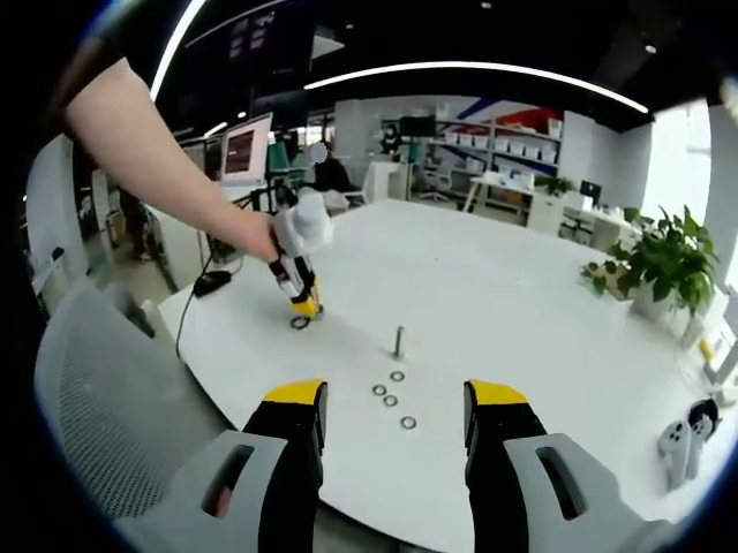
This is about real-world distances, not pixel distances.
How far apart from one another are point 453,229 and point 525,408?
2.854ft

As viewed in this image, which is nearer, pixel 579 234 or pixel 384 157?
pixel 579 234

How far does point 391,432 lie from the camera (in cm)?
24.7

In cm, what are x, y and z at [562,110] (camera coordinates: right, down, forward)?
(387.2, -362.6, 328.5)

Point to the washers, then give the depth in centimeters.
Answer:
(390, 401), 28.7 centimeters

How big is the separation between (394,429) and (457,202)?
4845 millimetres

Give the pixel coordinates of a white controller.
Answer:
(678,437)

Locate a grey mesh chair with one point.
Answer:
[104, 392]

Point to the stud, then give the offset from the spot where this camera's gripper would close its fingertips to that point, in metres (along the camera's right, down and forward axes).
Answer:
(399, 334), offset (0.010, 0.025, 0.202)

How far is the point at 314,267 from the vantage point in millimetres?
594

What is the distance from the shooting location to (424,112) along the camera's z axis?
484.4 cm

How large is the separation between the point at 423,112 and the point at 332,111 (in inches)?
103.07

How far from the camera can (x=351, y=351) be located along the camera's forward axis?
1.190 ft

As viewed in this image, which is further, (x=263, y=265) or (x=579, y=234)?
(x=579, y=234)

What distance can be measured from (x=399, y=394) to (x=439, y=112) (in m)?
6.11

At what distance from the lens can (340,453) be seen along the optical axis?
0.22 meters

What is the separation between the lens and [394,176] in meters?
4.11

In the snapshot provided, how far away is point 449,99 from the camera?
4.48 metres

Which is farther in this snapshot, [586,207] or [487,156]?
[487,156]

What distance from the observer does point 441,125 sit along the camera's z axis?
4875 millimetres

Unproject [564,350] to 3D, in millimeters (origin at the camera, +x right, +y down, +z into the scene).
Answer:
(335, 139, 348)
